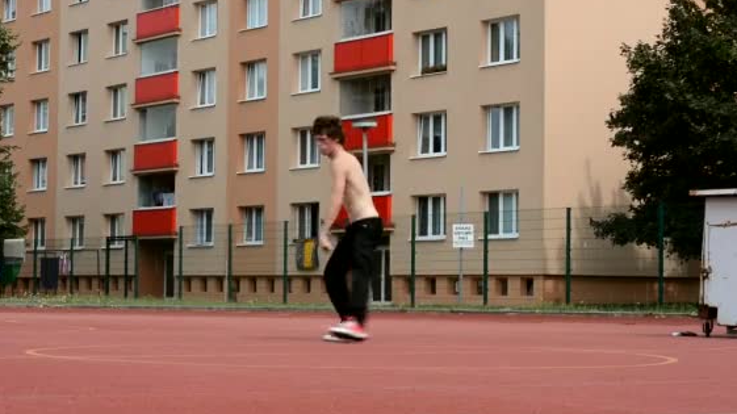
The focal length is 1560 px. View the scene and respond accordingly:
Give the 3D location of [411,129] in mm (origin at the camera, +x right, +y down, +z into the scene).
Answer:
(1434, -2564, 51691)

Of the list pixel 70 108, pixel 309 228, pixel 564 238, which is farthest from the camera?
pixel 70 108

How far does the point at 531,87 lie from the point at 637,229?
25.1 feet

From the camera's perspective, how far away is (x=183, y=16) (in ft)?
203

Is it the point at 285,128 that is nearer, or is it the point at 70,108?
the point at 285,128

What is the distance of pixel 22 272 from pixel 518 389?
56.4 metres

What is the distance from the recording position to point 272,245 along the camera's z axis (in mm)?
51881

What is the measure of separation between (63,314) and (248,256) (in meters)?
24.1

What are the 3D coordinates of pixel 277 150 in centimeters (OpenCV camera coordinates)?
(-331, -207, 5714)

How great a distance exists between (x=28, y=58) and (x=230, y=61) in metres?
15.2

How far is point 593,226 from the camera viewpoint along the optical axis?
40.7m

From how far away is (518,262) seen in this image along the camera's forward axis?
4483 centimetres

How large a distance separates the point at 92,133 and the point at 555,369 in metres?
57.1

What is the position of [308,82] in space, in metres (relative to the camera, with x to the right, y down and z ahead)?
(-2.18, -4.51, 56.43)

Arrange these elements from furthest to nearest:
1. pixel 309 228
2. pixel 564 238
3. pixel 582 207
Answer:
pixel 309 228 → pixel 582 207 → pixel 564 238

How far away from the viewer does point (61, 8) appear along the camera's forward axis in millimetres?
68816

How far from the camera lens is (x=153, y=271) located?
63737 mm

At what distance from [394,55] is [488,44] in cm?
401

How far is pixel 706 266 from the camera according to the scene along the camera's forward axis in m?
18.4

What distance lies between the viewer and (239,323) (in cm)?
2369

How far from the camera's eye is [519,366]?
11.9 meters

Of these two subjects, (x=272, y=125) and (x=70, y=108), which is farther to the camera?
(x=70, y=108)

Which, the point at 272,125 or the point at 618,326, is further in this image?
the point at 272,125
